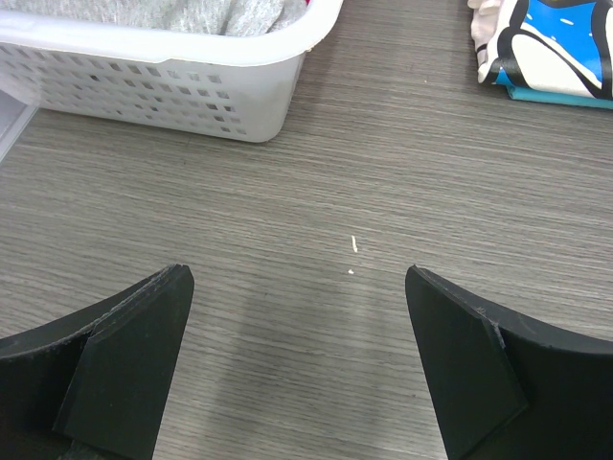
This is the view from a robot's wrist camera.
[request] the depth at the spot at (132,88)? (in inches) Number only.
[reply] 8.0
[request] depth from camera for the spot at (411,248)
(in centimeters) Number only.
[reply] 21.7
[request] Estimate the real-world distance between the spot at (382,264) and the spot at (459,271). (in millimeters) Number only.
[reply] 43
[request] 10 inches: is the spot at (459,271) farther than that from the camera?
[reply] no
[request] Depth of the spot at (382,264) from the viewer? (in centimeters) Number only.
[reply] 21.3
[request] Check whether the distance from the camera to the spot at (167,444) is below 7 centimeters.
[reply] no
